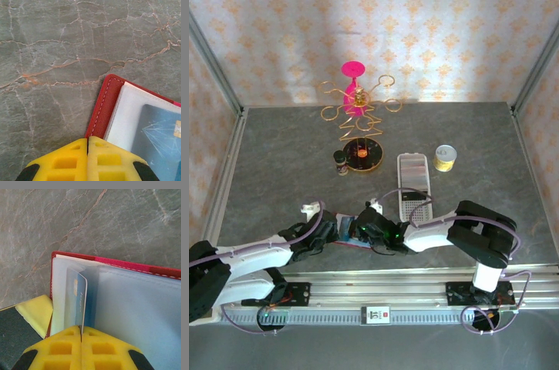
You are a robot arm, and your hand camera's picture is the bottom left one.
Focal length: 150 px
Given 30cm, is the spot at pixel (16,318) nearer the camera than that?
Yes
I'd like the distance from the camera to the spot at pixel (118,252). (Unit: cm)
10.1cm
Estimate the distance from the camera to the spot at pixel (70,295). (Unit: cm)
12.4cm
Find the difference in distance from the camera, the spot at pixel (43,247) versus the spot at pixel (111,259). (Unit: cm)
6.2cm
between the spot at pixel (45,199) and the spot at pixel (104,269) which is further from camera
The spot at pixel (45,199)
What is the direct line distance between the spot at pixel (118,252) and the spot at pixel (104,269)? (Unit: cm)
1.5cm
